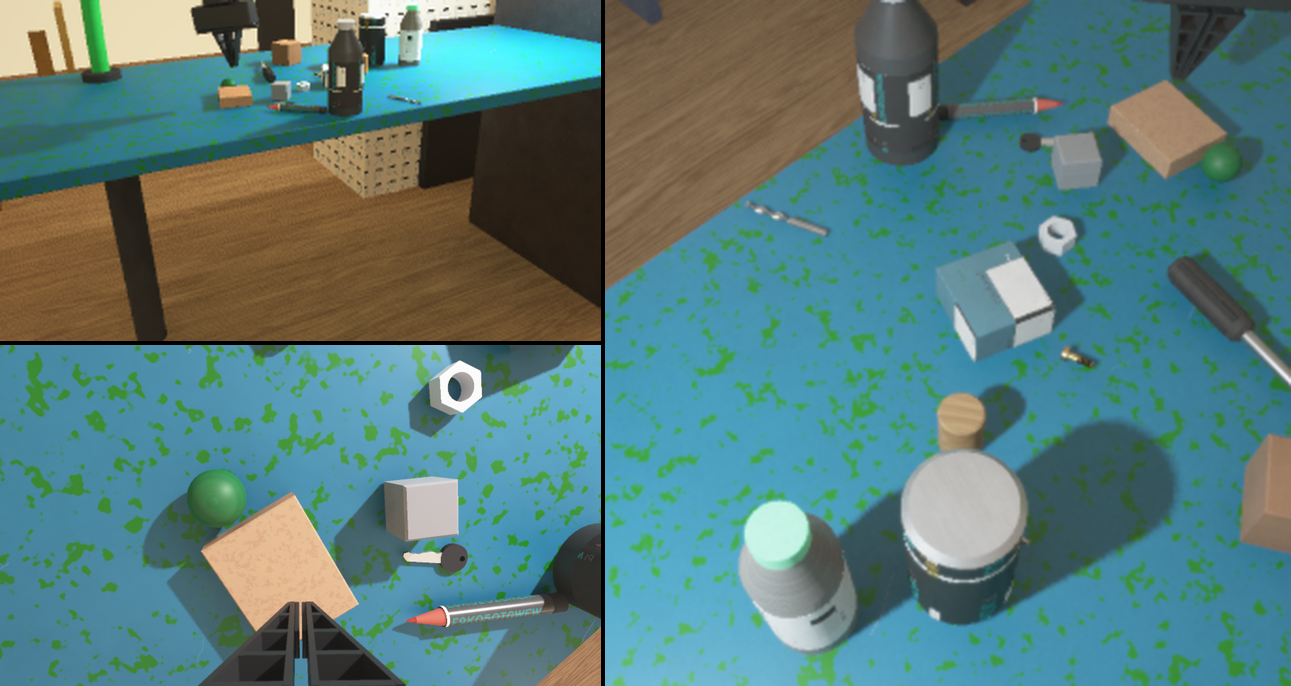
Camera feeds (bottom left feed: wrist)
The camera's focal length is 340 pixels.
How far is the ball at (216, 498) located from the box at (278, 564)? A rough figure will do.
0.05 m
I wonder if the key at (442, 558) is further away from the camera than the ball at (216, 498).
Yes
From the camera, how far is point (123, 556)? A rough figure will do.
0.21 m
